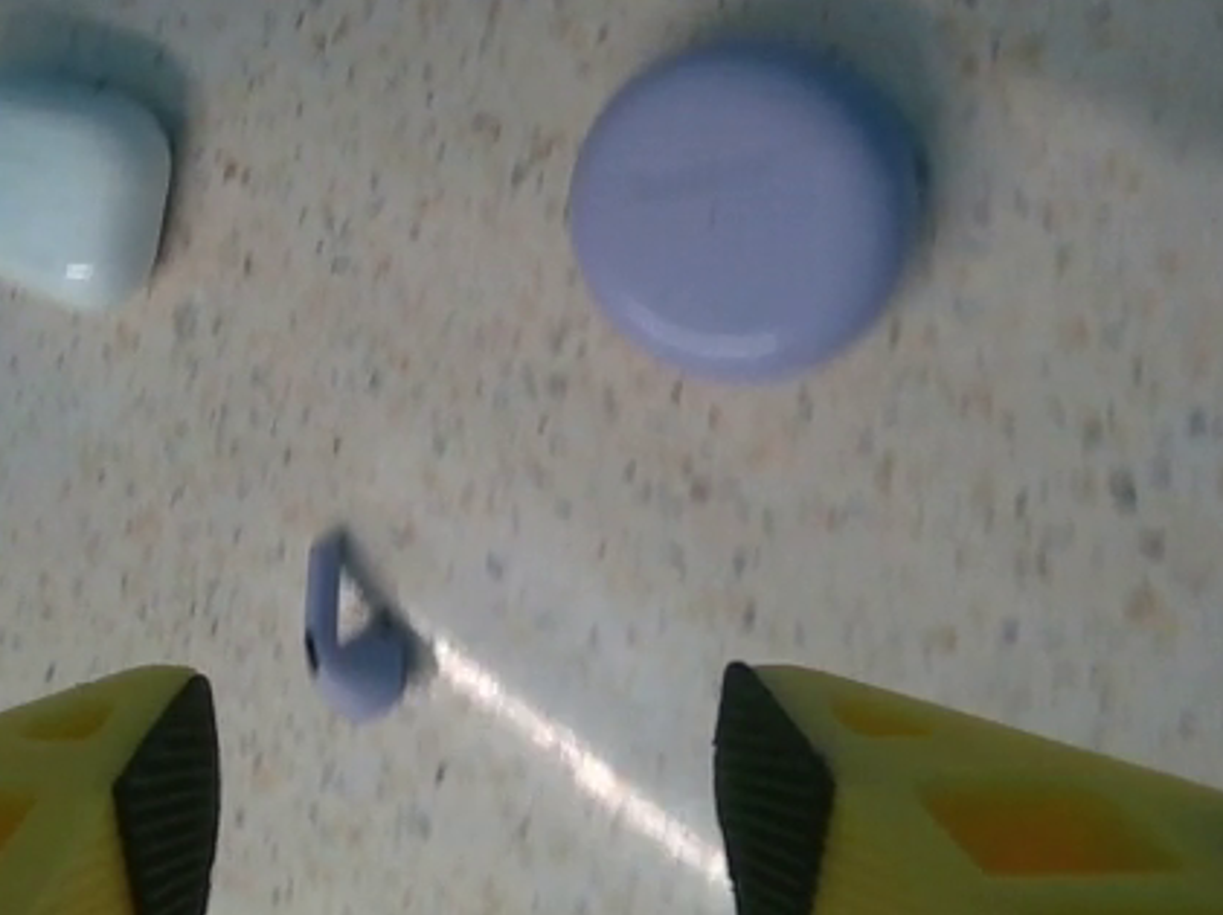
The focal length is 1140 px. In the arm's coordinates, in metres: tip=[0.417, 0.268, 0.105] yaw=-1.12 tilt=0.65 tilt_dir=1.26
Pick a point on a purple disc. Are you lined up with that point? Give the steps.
Purple disc: pixel (745, 210)
Spot straight below the gripper: (761, 503)
Offset right in the picture ≈ 0.003 m
Offset up in the picture ≈ 0.044 m
Picture right, in the arm's axes = (cos(yaw), sin(yaw)) = (cos(-1.12), sin(-1.12)) = (0.436, -0.900)
Picture up, in the arm's axes = (-sin(yaw), cos(yaw)) = (0.900, 0.436)
Move = offset right × picture right + offset up × picture up = 0.003 × (0.436, -0.900) + 0.044 × (0.900, 0.436) = (0.041, 0.016) m
Goal = tip + move = (0.417, 0.268) + (0.041, 0.016) = (0.458, 0.284) m
Length of the move = √(0.041² + 0.016²) = 0.044 m
Lined up (within 0.02 m)? 0.044 ≥ 0.02, so no
